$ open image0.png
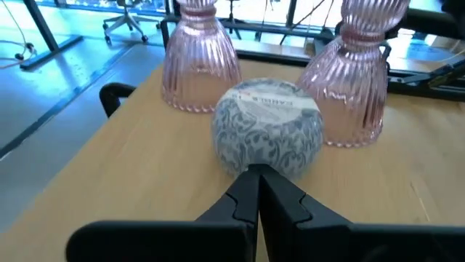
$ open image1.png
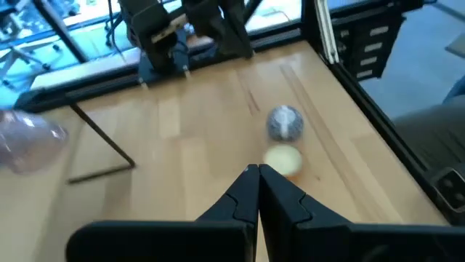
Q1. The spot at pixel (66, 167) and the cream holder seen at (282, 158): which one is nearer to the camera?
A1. Should be the cream holder seen at (282, 158).

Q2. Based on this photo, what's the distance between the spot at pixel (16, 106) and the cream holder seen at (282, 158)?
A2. Around 646 mm, point to point.

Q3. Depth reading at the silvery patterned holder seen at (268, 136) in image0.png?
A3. I'd say 111 mm.

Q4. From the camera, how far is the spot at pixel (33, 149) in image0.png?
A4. Looks like 1427 mm.

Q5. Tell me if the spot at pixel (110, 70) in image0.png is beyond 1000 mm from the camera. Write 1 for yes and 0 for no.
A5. 1

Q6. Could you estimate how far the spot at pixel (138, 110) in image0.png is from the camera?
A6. Maybe 171 mm.

